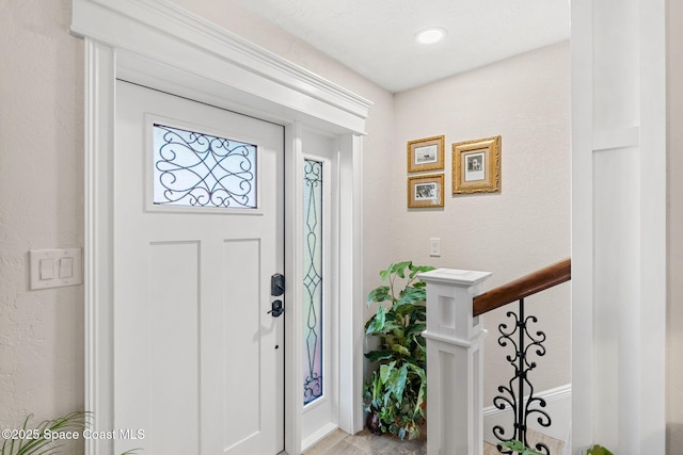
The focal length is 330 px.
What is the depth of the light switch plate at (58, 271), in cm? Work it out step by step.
Opposite edges: (29, 269), (82, 269)
Actual size ≈ 16.9 cm
Apparent size = 82 − 29 = 53 px
Distance = focal length × actual size / apparent size = 330 × 16.9 / 53 = 105.2 cm
